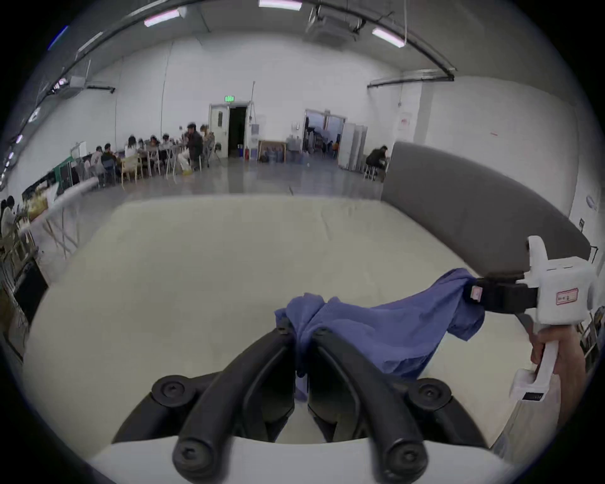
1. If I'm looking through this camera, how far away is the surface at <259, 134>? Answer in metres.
5.80
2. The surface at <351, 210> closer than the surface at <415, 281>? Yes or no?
No
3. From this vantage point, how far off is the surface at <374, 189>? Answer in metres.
4.37
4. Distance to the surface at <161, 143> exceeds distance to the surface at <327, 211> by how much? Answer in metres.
2.41
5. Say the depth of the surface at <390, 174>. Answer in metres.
1.21
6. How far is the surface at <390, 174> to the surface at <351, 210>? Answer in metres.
0.54
